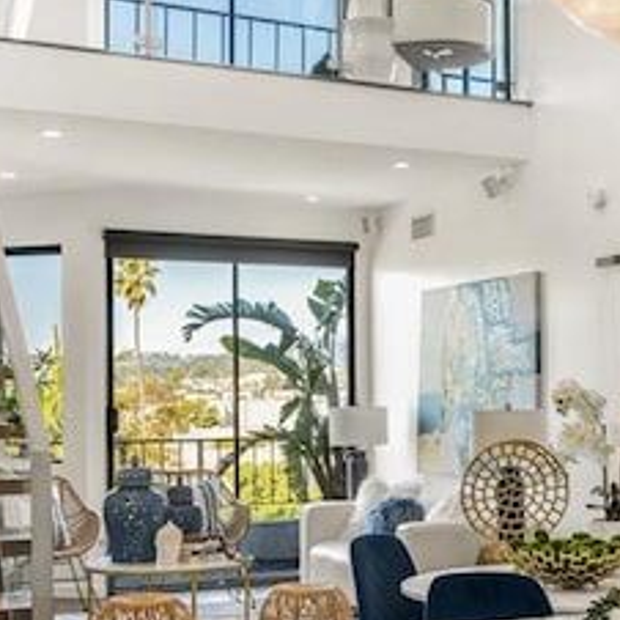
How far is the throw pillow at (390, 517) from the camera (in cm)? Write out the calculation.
Edges: (363, 531), (421, 503)
Real size: about 37.4 cm
Apparent size = sqrt((421 - 363)^2 + (531 - 503)^2) = 64 px
Focal length: about 1300 px
Distance = focal length * real size / apparent size = 1300 * 37.4 / 64 = 759.7 cm
